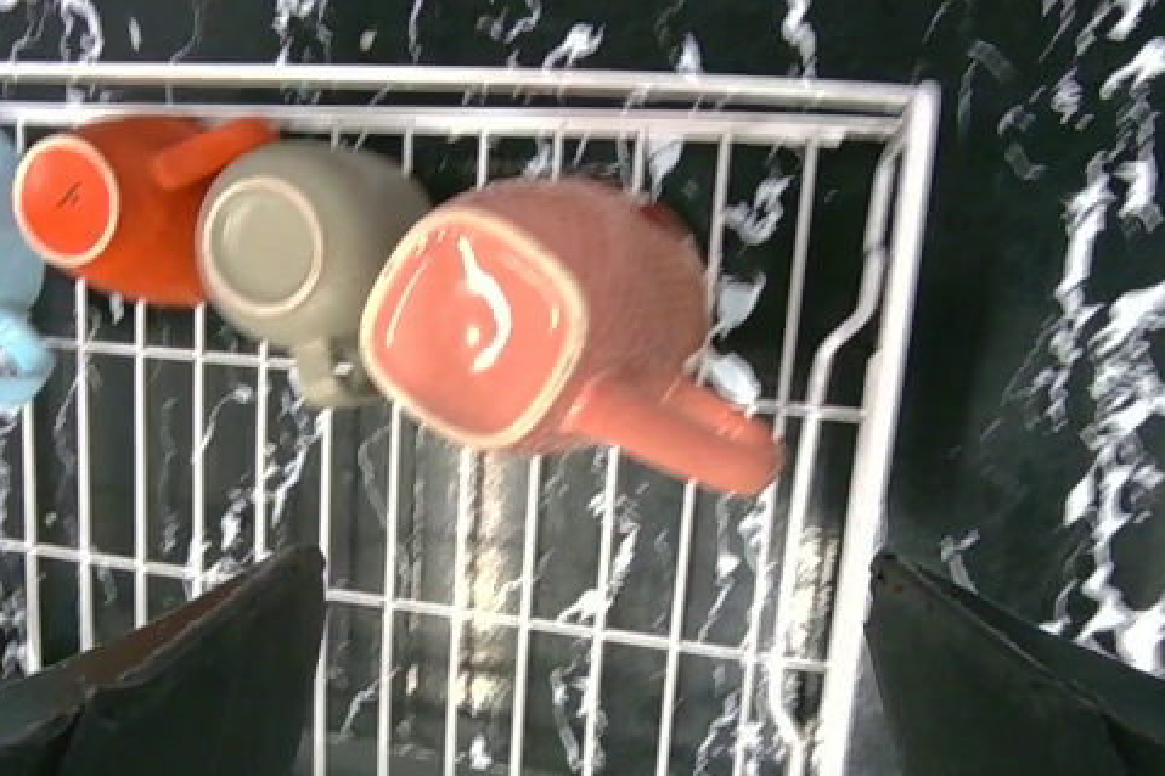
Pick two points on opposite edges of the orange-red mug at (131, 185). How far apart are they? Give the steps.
Actual size ≈ 5.9 cm
Endpoints: (89, 282), (162, 115)
Size in the image = √((162 − 89)² + (282 − 115)²) = 182 px
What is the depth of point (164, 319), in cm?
39.9
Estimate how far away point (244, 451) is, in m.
0.401
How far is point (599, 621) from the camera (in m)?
0.376
